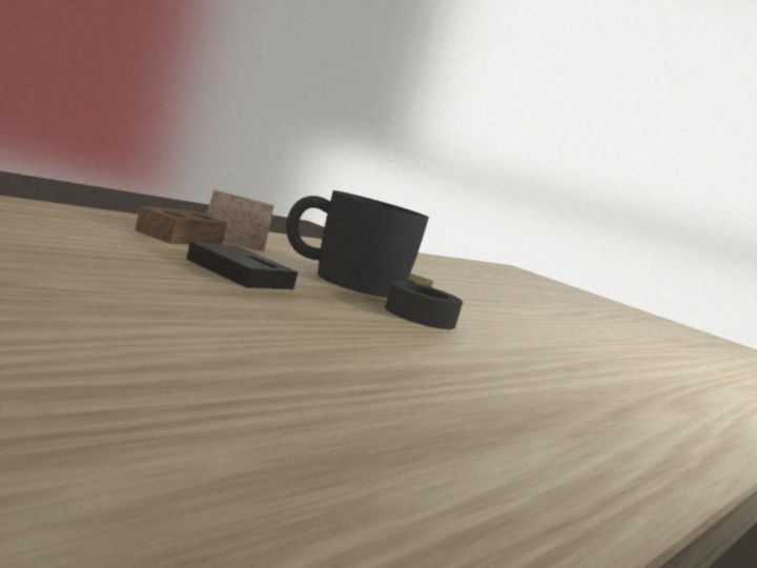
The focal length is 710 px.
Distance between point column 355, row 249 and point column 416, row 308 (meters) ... 0.076
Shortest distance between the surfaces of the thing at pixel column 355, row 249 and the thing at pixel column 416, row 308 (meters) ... 0.017
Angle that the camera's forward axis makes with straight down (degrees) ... 81
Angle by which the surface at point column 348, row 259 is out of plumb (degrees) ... 6
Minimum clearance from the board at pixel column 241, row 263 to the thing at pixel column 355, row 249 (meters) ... 0.044
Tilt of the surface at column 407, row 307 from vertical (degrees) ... 0
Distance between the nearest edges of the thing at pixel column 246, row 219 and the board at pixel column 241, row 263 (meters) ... 0.080
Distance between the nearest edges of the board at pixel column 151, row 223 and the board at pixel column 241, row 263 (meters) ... 0.042
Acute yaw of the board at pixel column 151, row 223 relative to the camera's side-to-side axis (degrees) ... 64
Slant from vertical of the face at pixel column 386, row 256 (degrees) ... 4
